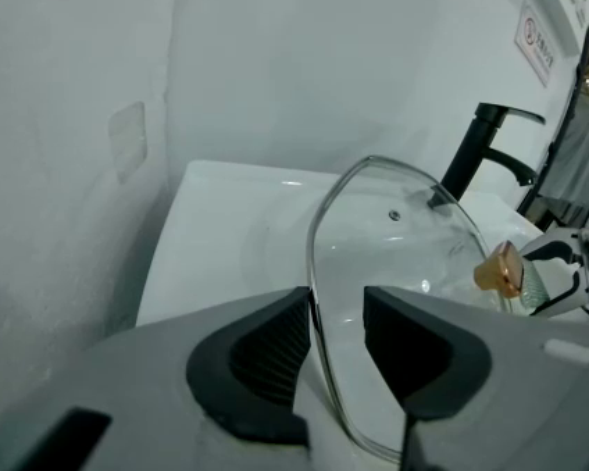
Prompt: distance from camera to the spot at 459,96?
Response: Depth: 0.236 m.

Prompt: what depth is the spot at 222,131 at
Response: Looks like 0.236 m.

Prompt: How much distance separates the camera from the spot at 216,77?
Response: The camera is 0.190 m from the spot at 216,77.

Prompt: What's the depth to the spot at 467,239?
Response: Estimated at 0.256 m.

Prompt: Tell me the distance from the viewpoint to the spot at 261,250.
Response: About 0.172 m.

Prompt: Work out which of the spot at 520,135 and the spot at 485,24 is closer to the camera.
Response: The spot at 485,24, it seems.

